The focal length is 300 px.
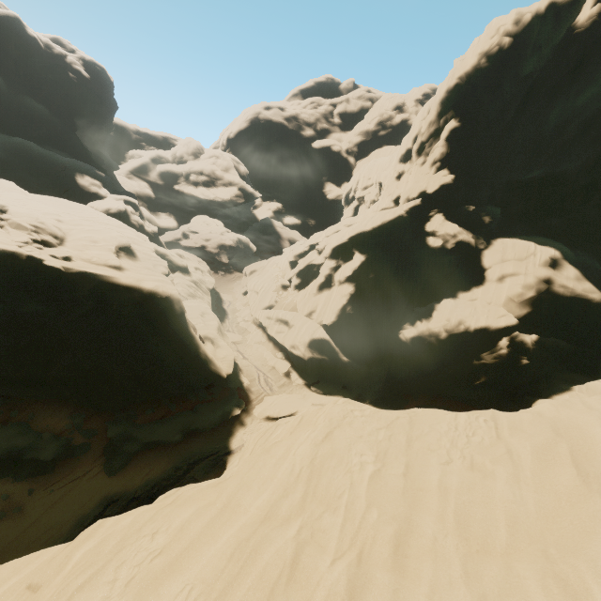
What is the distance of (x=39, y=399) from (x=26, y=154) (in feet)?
128

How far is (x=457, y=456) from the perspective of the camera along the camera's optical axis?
32.0 ft

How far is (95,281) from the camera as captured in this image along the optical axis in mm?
20266

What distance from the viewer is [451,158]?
114 feet

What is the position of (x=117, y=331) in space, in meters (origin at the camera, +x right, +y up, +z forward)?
(-12.52, -2.16, 20.59)

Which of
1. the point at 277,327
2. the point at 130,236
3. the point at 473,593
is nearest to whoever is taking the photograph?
the point at 473,593

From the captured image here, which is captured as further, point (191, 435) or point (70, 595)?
point (191, 435)

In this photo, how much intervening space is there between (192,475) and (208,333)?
12.0m

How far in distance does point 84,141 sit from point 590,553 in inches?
2993

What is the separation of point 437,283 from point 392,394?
12829 millimetres

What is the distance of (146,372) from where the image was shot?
20.8 metres

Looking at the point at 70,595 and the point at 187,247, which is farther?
the point at 187,247

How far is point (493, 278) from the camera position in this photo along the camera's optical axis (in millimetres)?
28469

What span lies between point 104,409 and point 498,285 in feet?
111

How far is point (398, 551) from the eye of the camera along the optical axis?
22.8 feet

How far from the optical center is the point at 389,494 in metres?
8.51

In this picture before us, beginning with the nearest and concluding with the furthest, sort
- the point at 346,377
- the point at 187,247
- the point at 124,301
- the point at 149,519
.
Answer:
the point at 149,519 < the point at 124,301 < the point at 346,377 < the point at 187,247

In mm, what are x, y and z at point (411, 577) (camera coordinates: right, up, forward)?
(2275, -5674, 6145)

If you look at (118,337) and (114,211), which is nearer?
(118,337)

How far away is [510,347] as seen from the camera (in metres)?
25.4

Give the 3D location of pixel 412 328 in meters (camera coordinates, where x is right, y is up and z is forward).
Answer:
(10.87, -2.68, 29.11)

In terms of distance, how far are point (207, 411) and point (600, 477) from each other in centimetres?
2263

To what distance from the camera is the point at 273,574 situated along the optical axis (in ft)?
22.3
